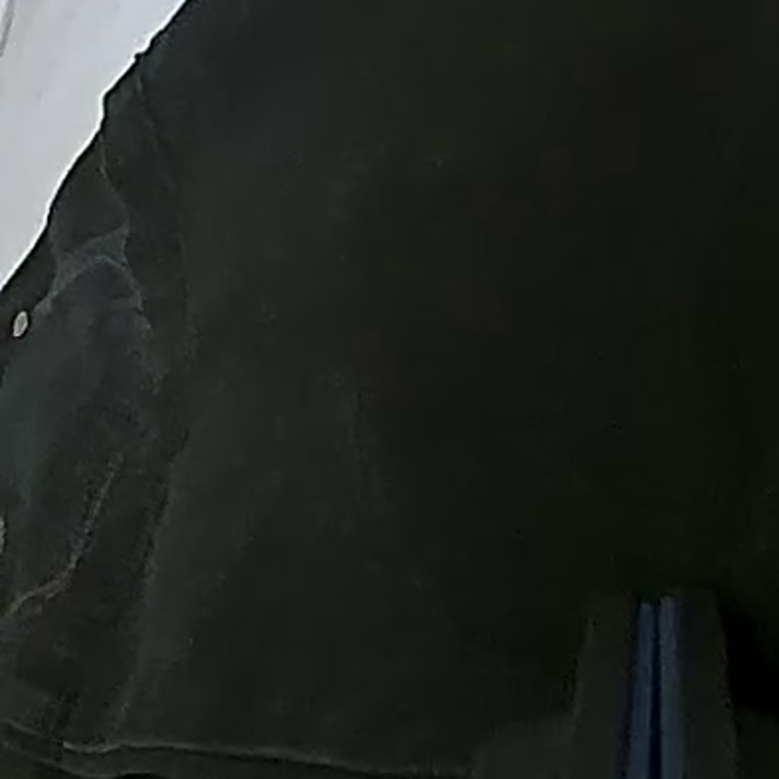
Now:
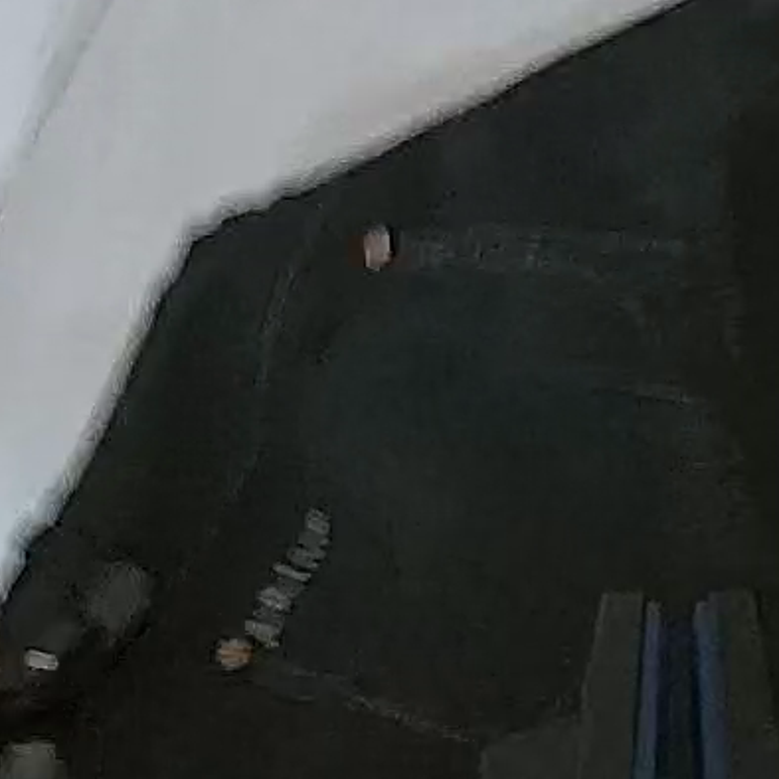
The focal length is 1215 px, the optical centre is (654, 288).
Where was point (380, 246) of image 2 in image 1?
[28, 307]
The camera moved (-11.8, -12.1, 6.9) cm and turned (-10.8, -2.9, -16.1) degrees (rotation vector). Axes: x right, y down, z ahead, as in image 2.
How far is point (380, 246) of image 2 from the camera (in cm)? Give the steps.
In image 1: (28, 307)
Lens distortion: too large to triangulate
Estimated depth ~ 34.6 cm
